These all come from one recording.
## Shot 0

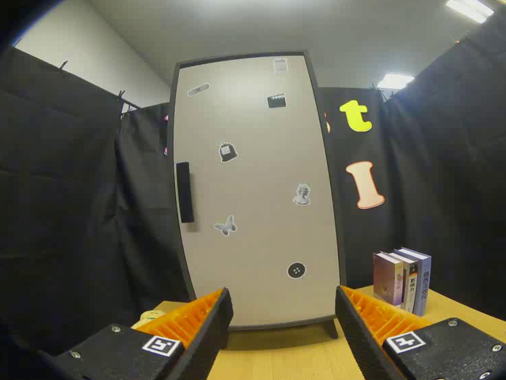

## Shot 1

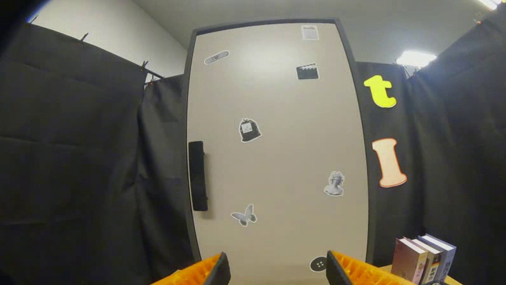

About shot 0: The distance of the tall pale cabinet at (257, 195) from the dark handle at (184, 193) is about 15.5 centimetres.
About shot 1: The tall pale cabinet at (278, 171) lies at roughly 35.1 centimetres from the camera.
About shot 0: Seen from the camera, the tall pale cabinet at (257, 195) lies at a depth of 45.9 centimetres.
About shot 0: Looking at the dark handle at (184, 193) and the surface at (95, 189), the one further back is the surface at (95, 189).
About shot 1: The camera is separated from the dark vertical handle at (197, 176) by 36.5 centimetres.
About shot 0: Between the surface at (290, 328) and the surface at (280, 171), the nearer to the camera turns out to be the surface at (280, 171).
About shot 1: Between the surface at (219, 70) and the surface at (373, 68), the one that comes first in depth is the surface at (219, 70).
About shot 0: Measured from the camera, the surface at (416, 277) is 44.8 centimetres away.
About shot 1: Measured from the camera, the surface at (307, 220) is 32.7 centimetres away.
